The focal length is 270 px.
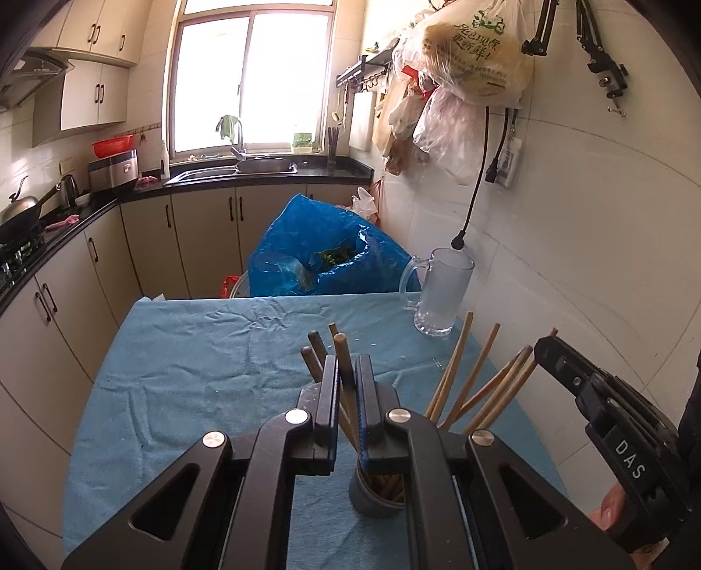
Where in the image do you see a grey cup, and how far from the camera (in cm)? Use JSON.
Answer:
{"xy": [374, 498], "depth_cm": 17.0}

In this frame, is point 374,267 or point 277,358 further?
point 374,267

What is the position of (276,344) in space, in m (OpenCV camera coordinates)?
(-0.118, 0.085, 0.429)

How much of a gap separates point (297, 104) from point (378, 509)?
80.86 inches

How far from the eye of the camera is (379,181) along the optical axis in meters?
1.209

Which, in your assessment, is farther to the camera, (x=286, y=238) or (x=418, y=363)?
(x=286, y=238)

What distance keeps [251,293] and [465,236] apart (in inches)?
22.86

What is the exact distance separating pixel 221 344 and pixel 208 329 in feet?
0.165

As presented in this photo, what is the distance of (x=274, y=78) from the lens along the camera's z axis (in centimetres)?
136.2

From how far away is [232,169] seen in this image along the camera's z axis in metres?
1.381

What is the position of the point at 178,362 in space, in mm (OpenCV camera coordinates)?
(-273, 112, 361)

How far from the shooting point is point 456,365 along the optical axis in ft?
0.675

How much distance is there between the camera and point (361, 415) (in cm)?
7.9

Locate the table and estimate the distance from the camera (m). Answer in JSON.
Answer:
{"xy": [175, 373], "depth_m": 0.343}

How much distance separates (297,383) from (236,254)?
1221mm

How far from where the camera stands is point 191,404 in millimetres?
308

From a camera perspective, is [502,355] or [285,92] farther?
[285,92]

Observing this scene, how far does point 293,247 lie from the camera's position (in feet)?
2.436

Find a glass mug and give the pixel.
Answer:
[440,294]

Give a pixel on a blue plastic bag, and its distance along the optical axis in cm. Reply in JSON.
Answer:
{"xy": [320, 259], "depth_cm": 81.3}

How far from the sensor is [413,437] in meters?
0.067
